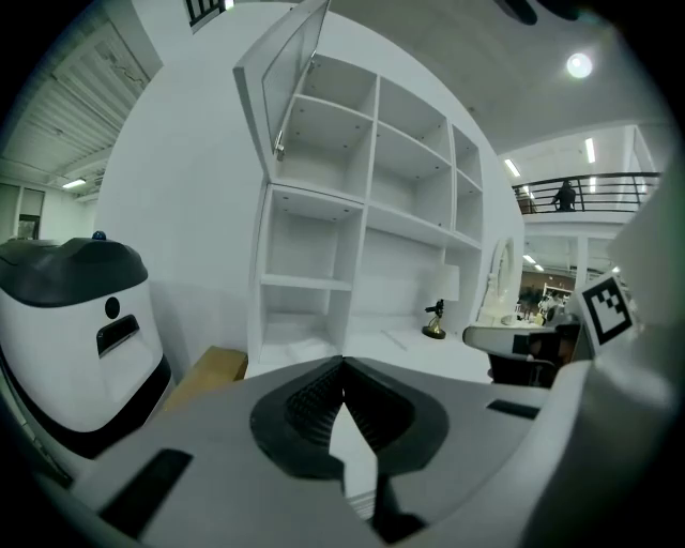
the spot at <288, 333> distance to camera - 62.0 cm.
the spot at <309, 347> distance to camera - 48.8 cm.
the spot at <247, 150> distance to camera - 57.0 cm.
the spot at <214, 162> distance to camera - 53.0 cm.
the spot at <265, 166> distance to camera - 30.3 cm.
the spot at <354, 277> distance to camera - 48.6 cm.
